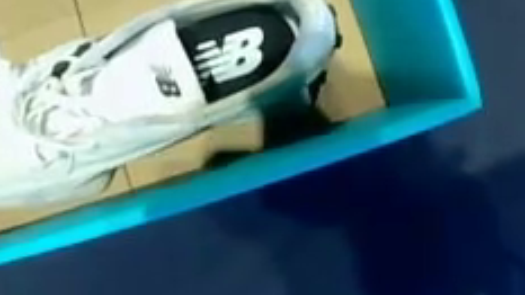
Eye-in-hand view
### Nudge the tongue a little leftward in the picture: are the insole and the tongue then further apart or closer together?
further apart

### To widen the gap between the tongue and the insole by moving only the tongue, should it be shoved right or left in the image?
left

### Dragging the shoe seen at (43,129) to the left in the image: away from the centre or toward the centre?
away from the centre

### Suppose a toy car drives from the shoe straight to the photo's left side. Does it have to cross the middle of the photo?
no

